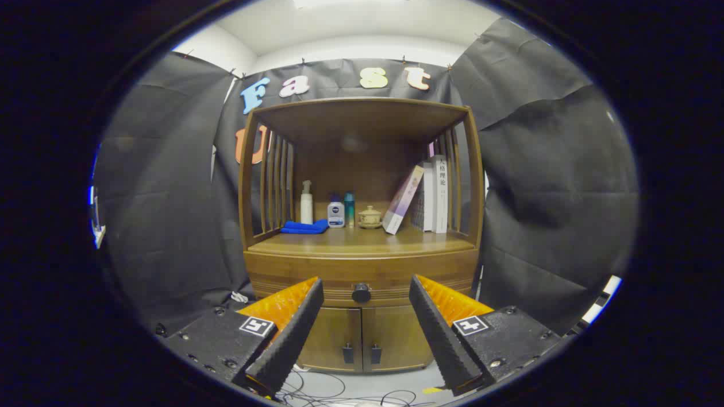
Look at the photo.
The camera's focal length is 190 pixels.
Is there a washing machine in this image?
nope
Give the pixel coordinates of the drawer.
(362, 281)
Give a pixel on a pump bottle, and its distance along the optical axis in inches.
(306, 202), 26 inches
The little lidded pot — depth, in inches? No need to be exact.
The camera is 25 inches from the little lidded pot.
